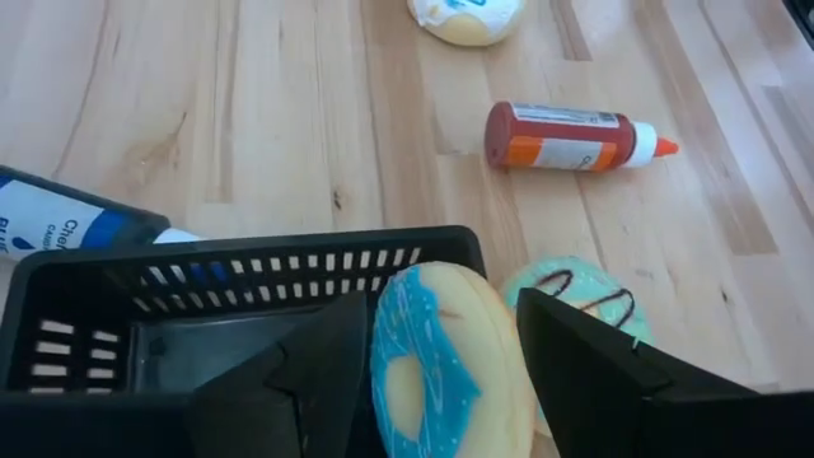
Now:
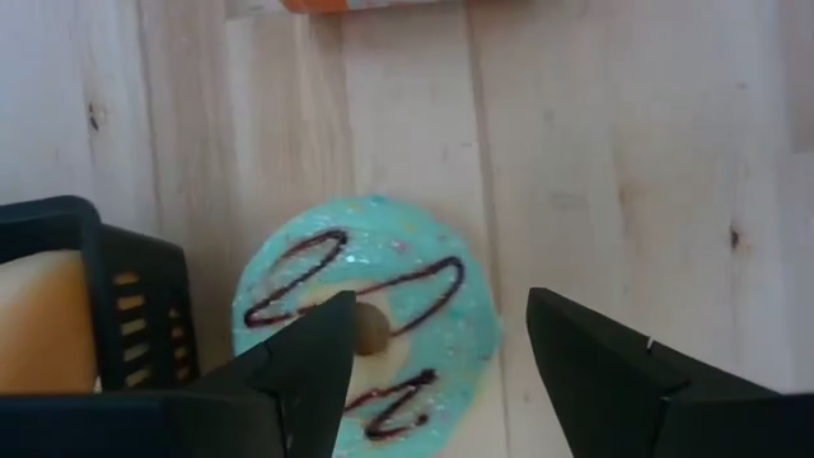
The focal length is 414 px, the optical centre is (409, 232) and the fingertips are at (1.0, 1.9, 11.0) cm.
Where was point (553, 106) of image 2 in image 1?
[628, 227]
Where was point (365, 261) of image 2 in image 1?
[585, 288]
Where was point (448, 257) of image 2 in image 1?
[624, 288]
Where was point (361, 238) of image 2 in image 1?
[580, 275]
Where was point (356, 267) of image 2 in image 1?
[581, 292]
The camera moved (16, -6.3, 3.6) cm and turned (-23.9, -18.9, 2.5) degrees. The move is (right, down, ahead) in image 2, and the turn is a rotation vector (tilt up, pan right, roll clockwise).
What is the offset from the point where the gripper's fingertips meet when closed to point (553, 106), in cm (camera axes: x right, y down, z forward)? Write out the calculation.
Same point in image 1: (628, 227)
Lens distortion: small
Without the rotation = (628, 227) rotated by (23.9, 18.9, -2.5) degrees = (894, -11)
Shift in x = 894 - 553 = 341 px
Pixels from centre = 894 - 409 = 485 px
Depth = (focal length * move right - pixels from centre * move ahead) / shift = (414 * 16 - 485 * 3.6) / 341 = (6624 - 1746) / 341 = 4878 / 341 = 14.3 cm
Right of the camera = (x - centre x) * depth / focal length = (553 - 409) * 14.3 / 414 = 5.0 cm
Down from the camera = (y - centre y) * depth / focal length = (106 - 232) * 14.3 / 414 = -4.4 cm
From the fingertips = (right, down, depth) - fingertips = (5.0, -4.4, 14.3) - (1.0, 1.9, 11.0) = (4.0, -6.3, 3.3) cm
Between the fingers? no
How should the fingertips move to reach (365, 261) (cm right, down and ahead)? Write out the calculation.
Same point in image 1: (585, 288)
Lens distortion: small
Without the rotation = (585, 288) rotated by (23.9, 18.9, -2.5) degrees = (794, 88)
Shift in x = 794 - 365 = 429 px
Pixels from centre = 794 - 409 = 385 px
Depth = (focal length * move right - pixels from centre * move ahead) / shift = (414 * 16 - 385 * 3.6) / 429 = (6624 - 1386) / 429 = 5238 / 429 = 12.2 cm
Right of the camera = (x - centre x) * depth / focal length = (365 - 409) * 12.2 / 414 = -1.3 cm
Down from the camera = (y - centre y) * depth / focal length = (261 - 232) * 12.2 / 414 = 0.9 cm
From the fingertips = (right, down, depth) - fingertips = (-1.3, 0.9, 12.2) - (1.0, 1.9, 11.0) = (-2.3, -1.0, 1.2) cm
Between the fingers? no
